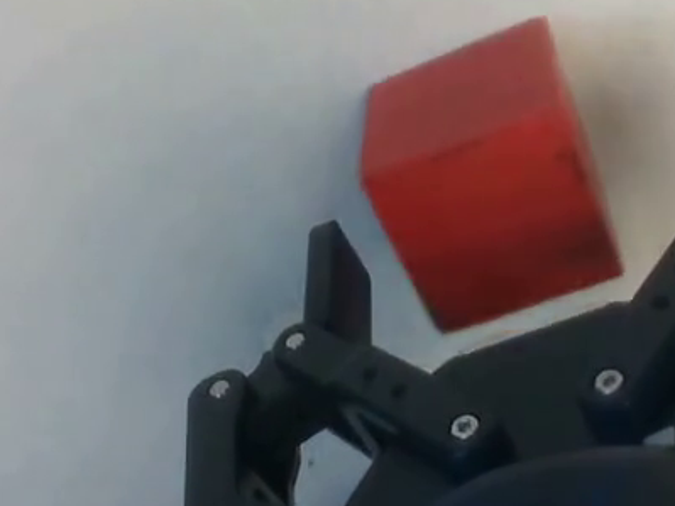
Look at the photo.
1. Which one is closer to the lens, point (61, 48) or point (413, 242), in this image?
Point (413, 242)
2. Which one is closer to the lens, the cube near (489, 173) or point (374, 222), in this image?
The cube near (489, 173)
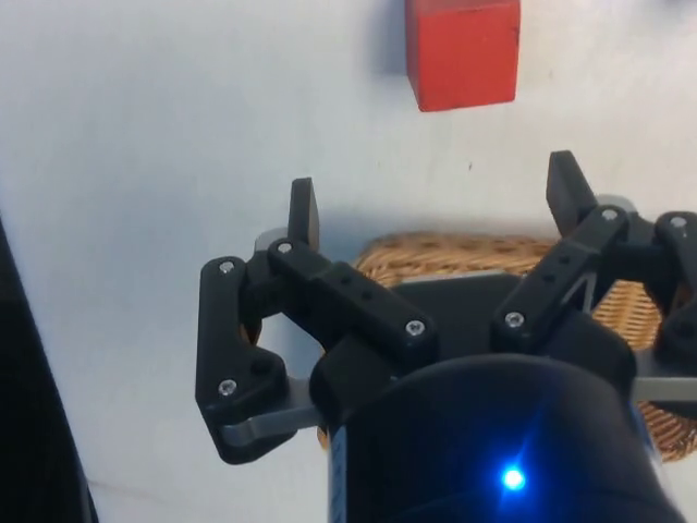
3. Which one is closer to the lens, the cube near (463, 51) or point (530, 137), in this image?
The cube near (463, 51)
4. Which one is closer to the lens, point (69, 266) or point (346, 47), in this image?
Point (346, 47)
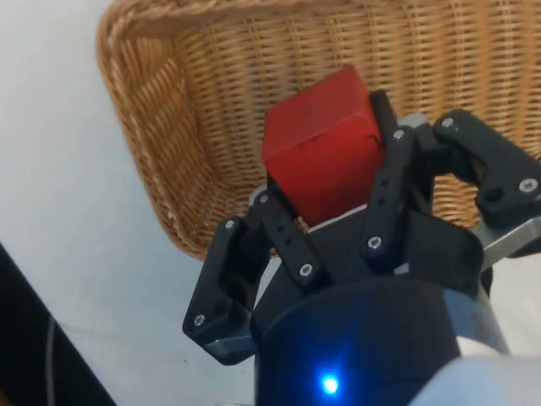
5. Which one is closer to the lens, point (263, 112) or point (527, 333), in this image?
Point (263, 112)
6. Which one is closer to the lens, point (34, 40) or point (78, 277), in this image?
Point (34, 40)
